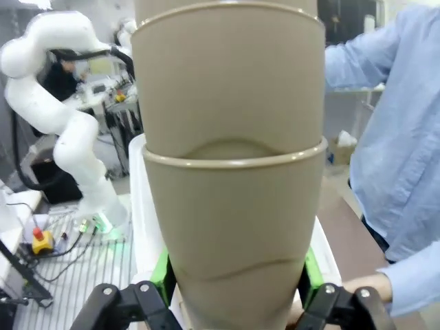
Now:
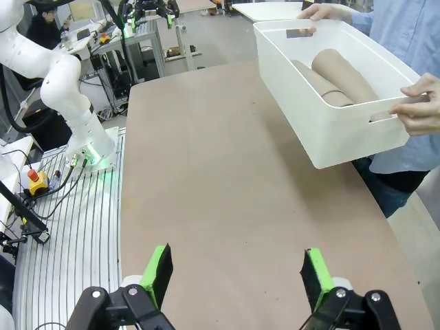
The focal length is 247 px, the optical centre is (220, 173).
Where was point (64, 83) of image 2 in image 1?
[80, 146]
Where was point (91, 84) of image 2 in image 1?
[102, 142]
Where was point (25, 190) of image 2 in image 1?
[28, 245]
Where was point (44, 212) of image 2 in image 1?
[47, 274]
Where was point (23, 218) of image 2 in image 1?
[25, 279]
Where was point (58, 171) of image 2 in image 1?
[65, 233]
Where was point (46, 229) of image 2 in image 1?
[49, 295]
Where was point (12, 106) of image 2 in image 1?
[20, 149]
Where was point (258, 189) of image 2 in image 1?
hidden
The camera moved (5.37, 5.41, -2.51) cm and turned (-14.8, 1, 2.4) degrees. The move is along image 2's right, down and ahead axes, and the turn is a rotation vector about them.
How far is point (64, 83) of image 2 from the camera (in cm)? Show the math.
Match in image 1: (80, 146)
Lens distortion: too large to triangulate
Estimated depth ≈ 59.8 cm
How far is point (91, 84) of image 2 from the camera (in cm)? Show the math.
Match in image 1: (102, 142)
Lens distortion: too large to triangulate
Estimated depth ≈ 213.6 cm
